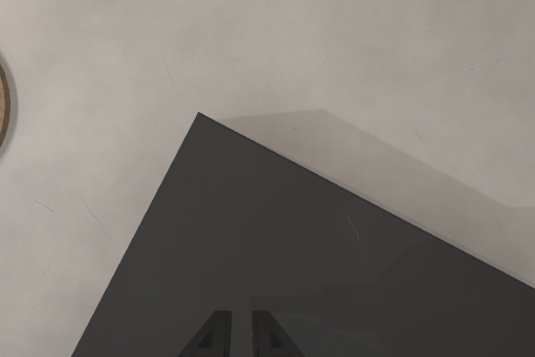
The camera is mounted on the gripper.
Q: Is my end effector aligned on the surface at column 312, row 291 inside 1 cm? True or false?
A: false
Q: Based on this wrist cam shot, is the box at column 318, row 287 left of where the TCP is now? True or false?
A: false
Q: Is the surface at column 320, row 209 within a radius of 3.4 cm around the gripper fingertips? True or false?
A: false
